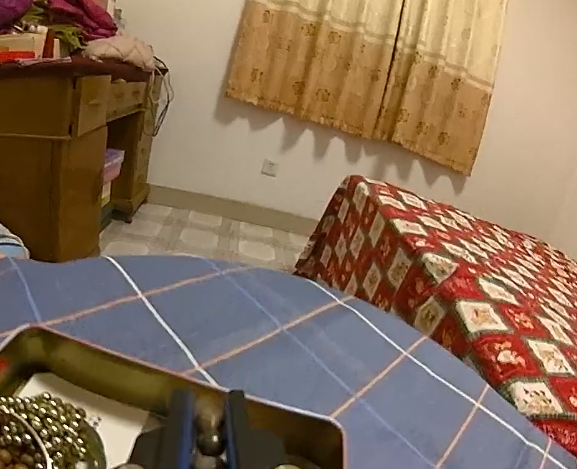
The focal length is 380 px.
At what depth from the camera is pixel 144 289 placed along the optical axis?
315mm

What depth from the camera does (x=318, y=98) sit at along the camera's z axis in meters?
1.97

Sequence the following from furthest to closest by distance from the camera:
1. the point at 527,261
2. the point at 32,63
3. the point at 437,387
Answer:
the point at 527,261 → the point at 32,63 → the point at 437,387

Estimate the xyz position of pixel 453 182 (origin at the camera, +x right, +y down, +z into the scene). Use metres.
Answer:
(1.057, -0.363, 2.266)

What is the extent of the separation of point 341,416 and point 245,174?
6.576 feet

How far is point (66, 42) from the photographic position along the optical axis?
1.05m

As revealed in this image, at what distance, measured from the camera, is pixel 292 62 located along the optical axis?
1.90 metres

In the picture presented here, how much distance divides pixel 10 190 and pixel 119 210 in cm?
92.2

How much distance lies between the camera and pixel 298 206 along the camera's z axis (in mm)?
2284

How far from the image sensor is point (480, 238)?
1.07 m

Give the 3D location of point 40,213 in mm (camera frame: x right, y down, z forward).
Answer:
(-699, -88, 933)

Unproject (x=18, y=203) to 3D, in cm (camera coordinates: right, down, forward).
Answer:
(-76.6, -12.4, 91.0)

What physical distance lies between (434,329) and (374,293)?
0.29m

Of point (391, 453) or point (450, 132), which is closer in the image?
point (391, 453)

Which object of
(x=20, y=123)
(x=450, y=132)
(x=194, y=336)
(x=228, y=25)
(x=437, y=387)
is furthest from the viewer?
(x=450, y=132)

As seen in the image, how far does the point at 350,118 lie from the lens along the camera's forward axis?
2.02 meters

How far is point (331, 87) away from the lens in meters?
1.96

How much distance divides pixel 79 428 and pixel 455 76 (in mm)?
2348

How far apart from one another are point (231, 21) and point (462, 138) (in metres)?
1.44

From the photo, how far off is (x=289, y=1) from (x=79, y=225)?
154.6 centimetres

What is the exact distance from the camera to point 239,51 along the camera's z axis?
183.8cm

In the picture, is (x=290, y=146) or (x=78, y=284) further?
(x=290, y=146)

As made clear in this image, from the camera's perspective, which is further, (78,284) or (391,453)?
(78,284)
